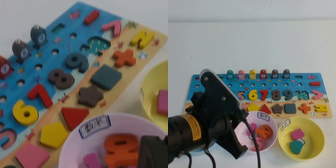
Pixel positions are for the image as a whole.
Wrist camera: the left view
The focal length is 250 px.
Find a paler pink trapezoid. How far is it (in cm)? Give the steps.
Pixel: (31, 157)
Endpoints: (22, 166), (41, 148)
Apparent span = √((41 - 22)² + (166 - 148)²) = 26 px
Physical span ≈ 3.0 cm
Depth = focal length × physical span / apparent span = 250 × 3.0 / 26 = 28.8 cm
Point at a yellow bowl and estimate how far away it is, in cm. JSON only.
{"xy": [152, 82], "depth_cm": 31.2}
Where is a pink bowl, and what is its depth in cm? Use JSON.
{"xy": [69, 165], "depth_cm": 26.5}
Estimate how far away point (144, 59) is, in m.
0.360
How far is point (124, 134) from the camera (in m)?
0.280
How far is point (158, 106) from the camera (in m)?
0.308
